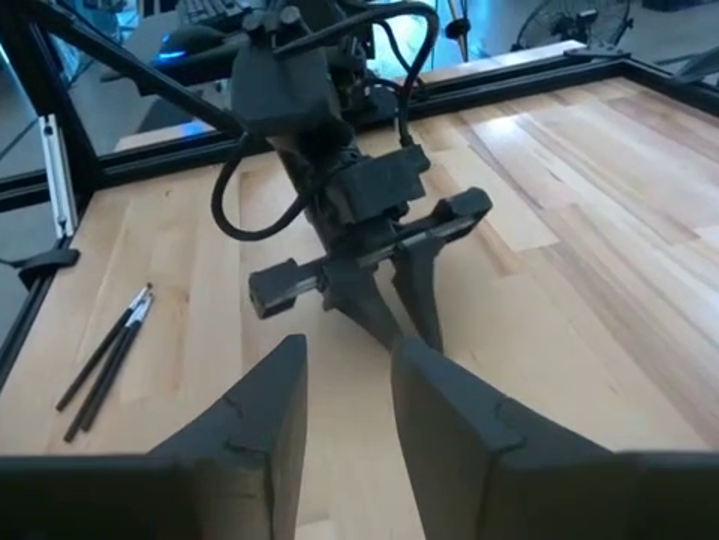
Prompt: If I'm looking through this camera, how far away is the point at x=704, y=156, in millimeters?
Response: 502 millimeters

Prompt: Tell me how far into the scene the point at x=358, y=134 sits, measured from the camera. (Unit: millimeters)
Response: 639 millimeters

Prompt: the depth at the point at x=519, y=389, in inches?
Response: 12 inches

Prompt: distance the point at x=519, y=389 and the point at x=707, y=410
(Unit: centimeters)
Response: 10 centimeters

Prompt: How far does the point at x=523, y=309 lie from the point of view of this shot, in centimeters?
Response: 37 centimeters

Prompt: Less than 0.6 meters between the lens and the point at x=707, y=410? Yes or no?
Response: yes

